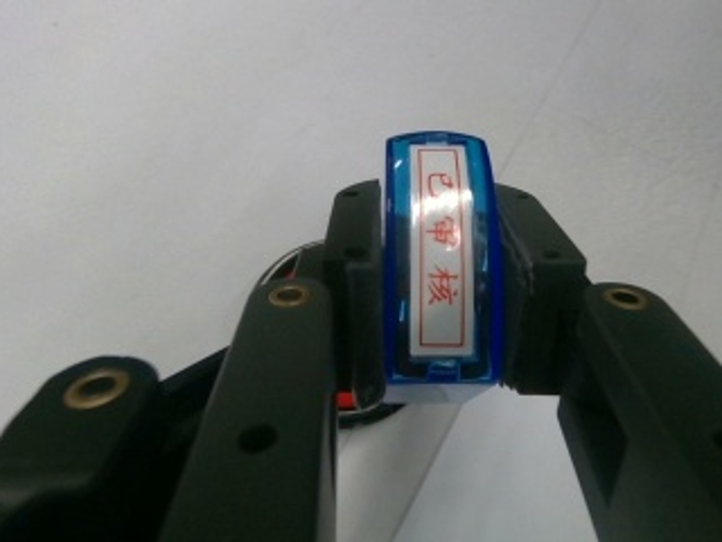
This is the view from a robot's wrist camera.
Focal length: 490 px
The spot at 265,317 and the spot at 170,57 differ in depth, and the closer of them is the spot at 265,317.
Taking depth into account, the spot at 43,105 and the spot at 170,57 are 5.8 cm apart.
The depth of the spot at 626,21 is 26.4 cm.
Along the viewing axis, the spot at 43,105 lies beyond the spot at 136,326 by 4.1 cm.
The distance from the spot at 34,28 to the spot at 93,168 is 9.0 cm.
The camera sees the spot at 34,28 at a depth of 24.2 cm.
